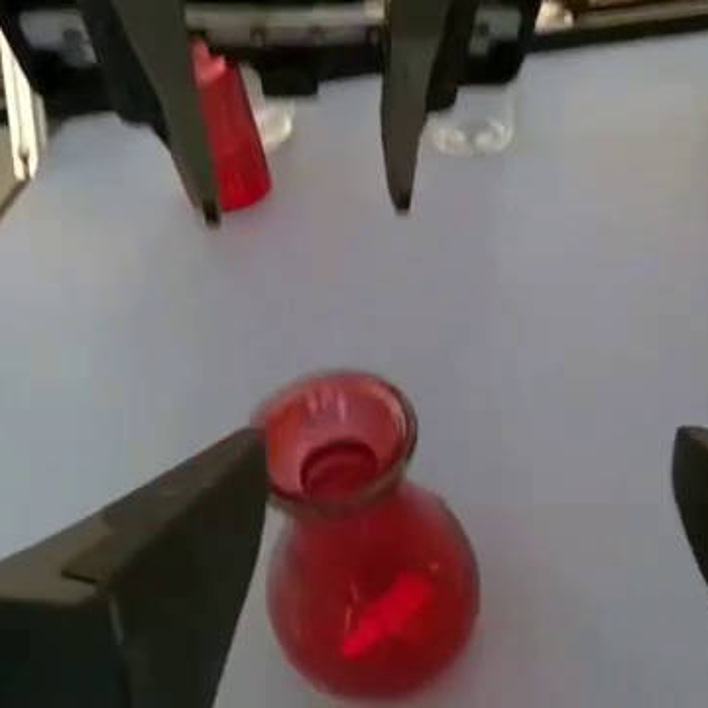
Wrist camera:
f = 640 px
From fingertips to the vase at [364, 561], what's the distance (centimeters)? No need to be exact. Tell me briefly. Answer: roughly 6 centimeters
